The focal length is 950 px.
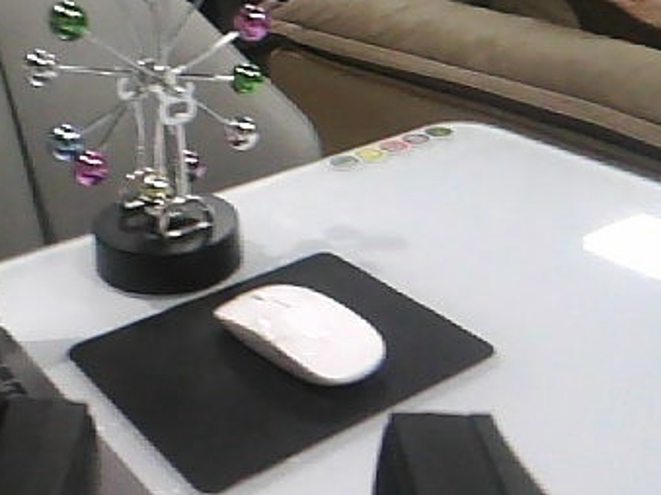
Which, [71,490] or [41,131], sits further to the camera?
[41,131]

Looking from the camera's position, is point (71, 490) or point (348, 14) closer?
point (71, 490)

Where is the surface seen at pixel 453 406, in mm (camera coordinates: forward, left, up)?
(529, -66, -87)

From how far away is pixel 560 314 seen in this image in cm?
61.7

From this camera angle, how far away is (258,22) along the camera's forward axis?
0.636 meters

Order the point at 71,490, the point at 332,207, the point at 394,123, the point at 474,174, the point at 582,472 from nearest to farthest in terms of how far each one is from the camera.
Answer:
the point at 71,490
the point at 582,472
the point at 332,207
the point at 474,174
the point at 394,123

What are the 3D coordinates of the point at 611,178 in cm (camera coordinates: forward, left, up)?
(80.1, -22.5, 5.6)

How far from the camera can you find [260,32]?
63.9 centimetres

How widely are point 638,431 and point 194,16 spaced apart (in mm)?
560

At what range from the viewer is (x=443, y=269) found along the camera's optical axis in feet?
2.189

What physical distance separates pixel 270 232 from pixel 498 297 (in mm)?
180

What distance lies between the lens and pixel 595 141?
4.053 feet

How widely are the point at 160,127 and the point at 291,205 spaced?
0.561 feet

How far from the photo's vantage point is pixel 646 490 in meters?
0.475

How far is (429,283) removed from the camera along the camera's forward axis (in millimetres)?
651

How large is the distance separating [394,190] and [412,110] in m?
0.722

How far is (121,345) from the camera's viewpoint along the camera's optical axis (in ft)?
1.888

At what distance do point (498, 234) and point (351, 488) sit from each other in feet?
0.975

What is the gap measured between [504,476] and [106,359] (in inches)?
19.21

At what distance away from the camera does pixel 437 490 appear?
0.098 m

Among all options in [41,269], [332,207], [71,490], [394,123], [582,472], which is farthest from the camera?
[394,123]

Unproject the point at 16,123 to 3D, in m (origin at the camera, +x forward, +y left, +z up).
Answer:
(0.855, 0.287, 0.113)

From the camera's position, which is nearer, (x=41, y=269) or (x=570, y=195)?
(x=41, y=269)
